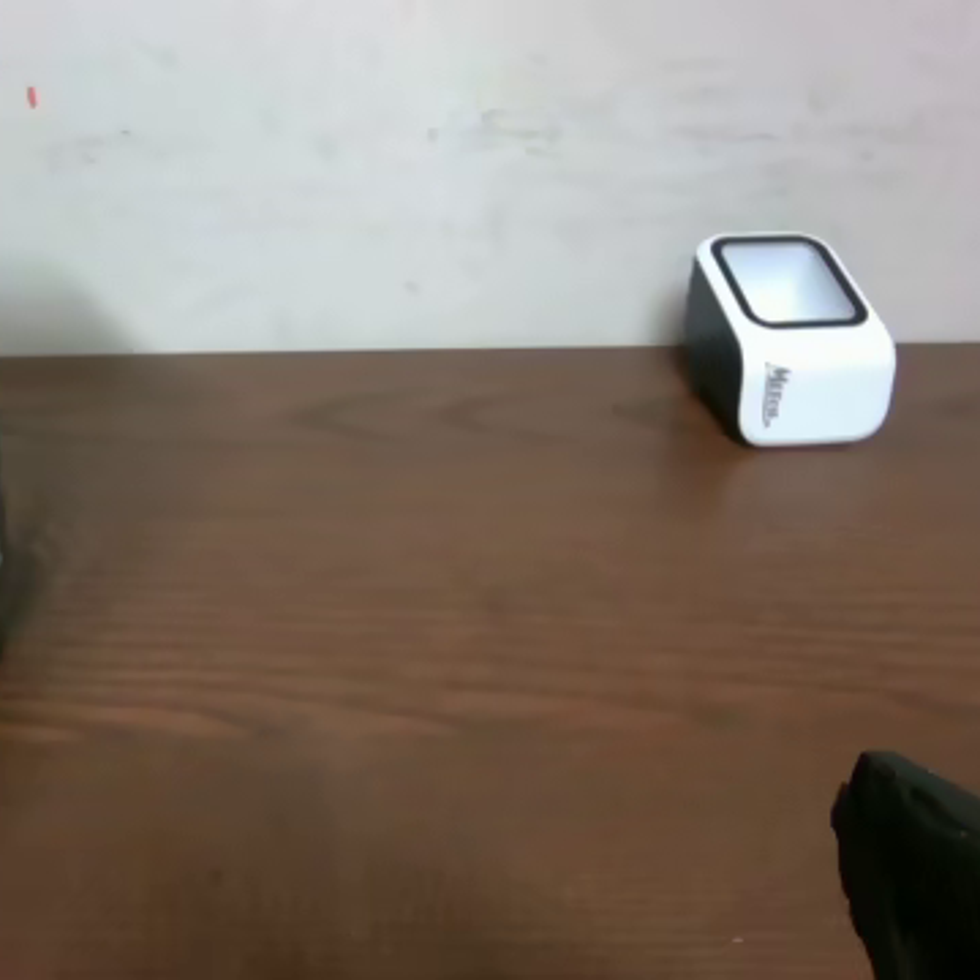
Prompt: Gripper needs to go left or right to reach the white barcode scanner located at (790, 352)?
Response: right

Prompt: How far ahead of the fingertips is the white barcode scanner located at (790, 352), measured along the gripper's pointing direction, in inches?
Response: roughly 15.3 inches

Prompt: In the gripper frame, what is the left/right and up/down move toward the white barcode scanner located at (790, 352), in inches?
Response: right by 8.3 inches, down by 2.8 inches

